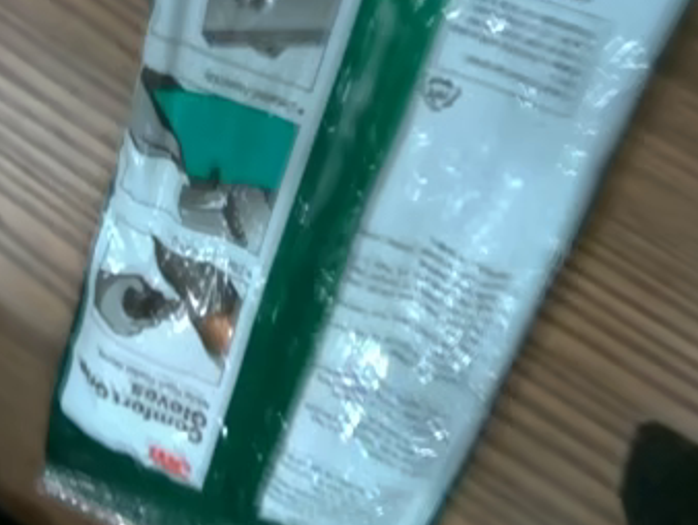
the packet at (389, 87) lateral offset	right by 20 mm
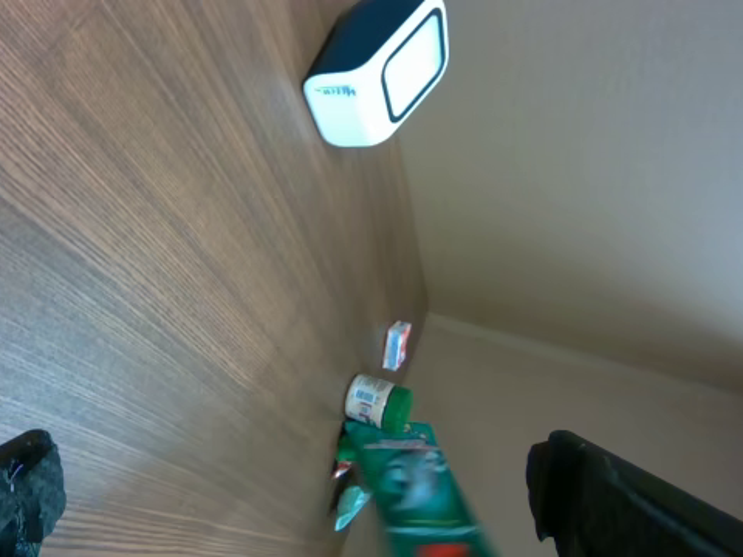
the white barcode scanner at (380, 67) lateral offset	right by 61 mm
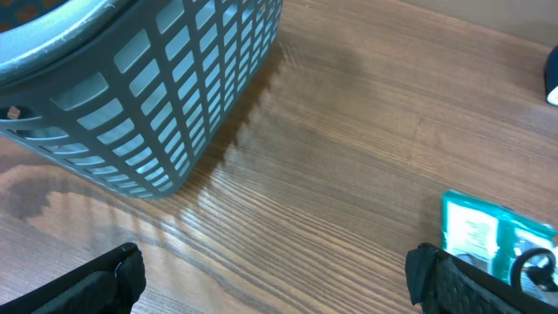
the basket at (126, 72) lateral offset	left by 88 mm
